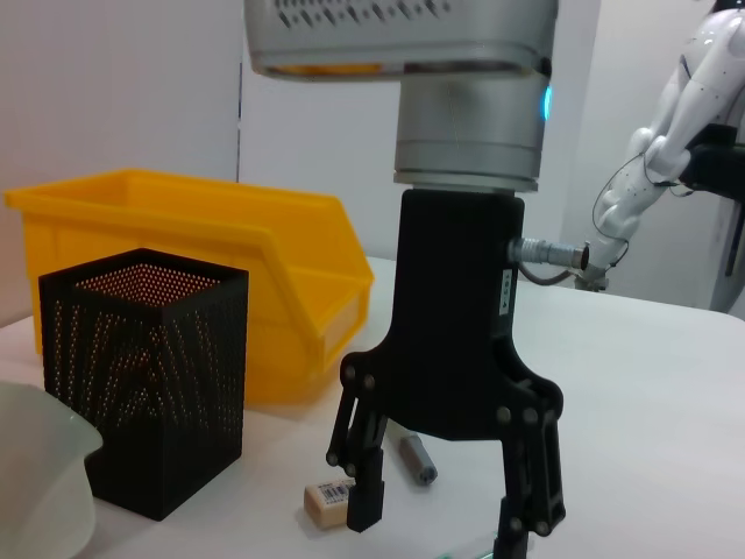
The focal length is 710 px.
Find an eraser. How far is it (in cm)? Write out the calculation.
Position in the image: (330, 499)
Endpoints: (328, 482), (328, 529)
Span in pixels = 529 - 482 = 47 px
Physical span ~ 2.3 cm
Distance = focal length * physical span / span in pixels = 710 * 2.3 / 47 = 34.7 cm
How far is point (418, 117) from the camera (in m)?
0.236
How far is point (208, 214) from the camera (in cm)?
56.2
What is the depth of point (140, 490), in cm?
34.1
